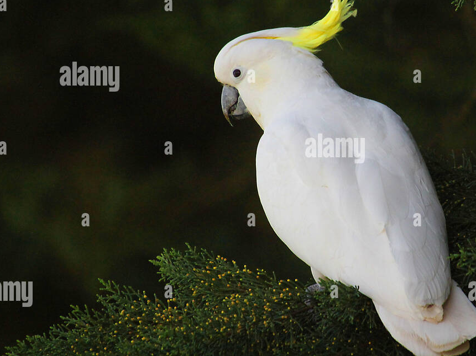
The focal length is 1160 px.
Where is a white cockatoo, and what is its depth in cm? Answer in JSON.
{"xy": [348, 183], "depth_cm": 128.0}
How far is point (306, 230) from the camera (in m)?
1.287
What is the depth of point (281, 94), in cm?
145.1
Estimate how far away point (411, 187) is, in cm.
128.6
